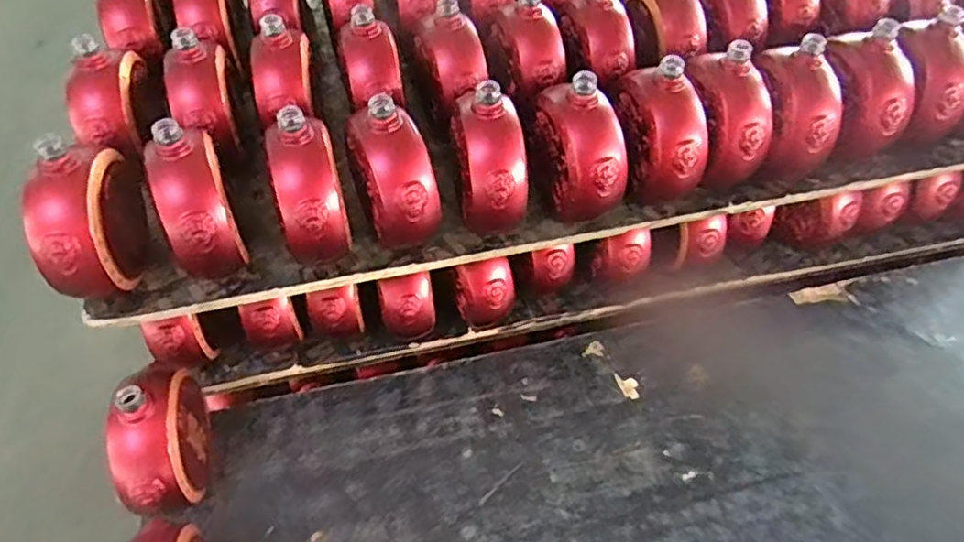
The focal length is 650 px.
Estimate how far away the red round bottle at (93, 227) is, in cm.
59.0
